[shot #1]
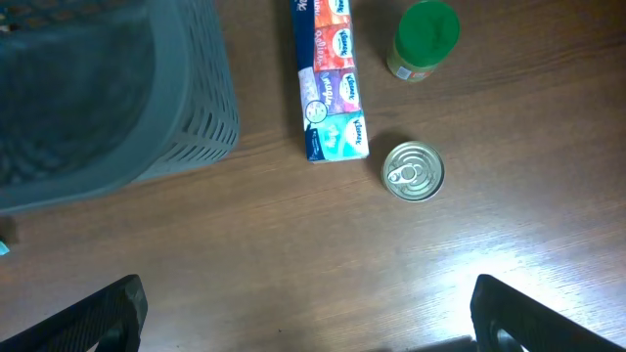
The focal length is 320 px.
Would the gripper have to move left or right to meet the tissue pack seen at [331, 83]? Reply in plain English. Right, that's it.
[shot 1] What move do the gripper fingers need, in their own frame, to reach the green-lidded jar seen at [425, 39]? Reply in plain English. 0.125m to the right, 0.063m up and 0.307m forward to get there.
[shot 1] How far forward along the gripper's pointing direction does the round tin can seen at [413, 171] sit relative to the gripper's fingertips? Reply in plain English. Looks like 0.292m.
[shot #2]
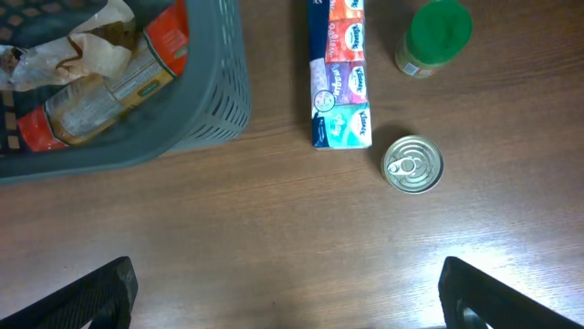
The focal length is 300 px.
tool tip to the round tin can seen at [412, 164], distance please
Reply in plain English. I estimate 0.334m.
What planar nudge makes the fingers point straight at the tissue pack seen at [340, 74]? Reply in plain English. The offset is 0.062m to the right and 0.019m up.
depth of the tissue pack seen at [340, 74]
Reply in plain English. Somewhere near 0.371m.
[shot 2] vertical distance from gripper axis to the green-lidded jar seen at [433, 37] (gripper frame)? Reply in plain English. Shift 0.063m up to line up.
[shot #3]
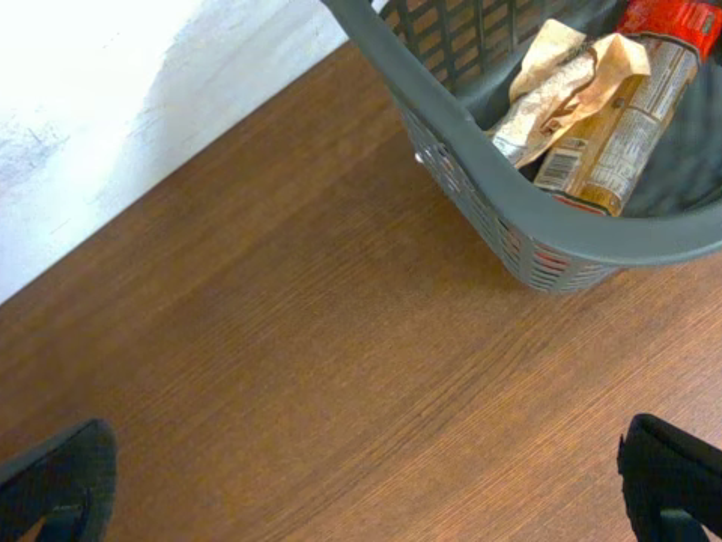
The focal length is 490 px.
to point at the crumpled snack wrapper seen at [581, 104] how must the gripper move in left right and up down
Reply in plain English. Jog 0.170m to the right and 0.016m up.
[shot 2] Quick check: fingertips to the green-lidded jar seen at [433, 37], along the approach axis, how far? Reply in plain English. 0.294m from the fingertips.
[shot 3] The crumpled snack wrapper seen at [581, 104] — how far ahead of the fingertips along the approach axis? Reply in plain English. Roughly 0.373m.
